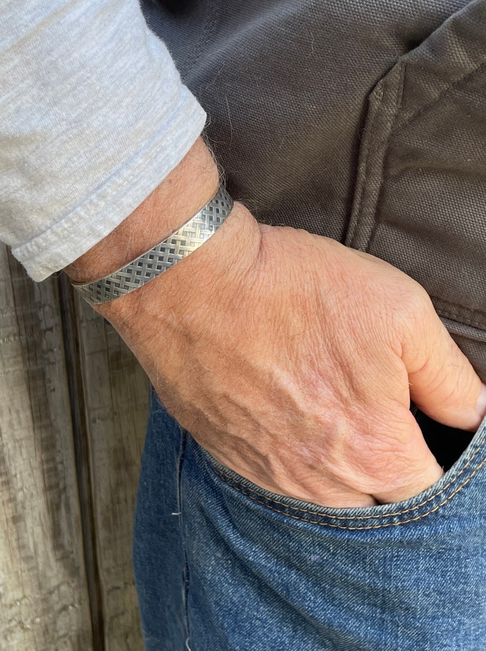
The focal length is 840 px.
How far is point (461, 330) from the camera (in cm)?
33.8
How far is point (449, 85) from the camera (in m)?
0.30
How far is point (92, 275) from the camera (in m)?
0.32
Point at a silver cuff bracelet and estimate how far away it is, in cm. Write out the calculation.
Pixel: (160, 253)
Edge pixels: (89, 303), (231, 205)
Size in pixels = √((231 − 89)² + (303 − 205)²) = 173 px
Physical size ≈ 6.3 cm
Depth = focal length × physical size ÷ size in pixels = 840 × 6.3 ÷ 173 = 30.6 cm
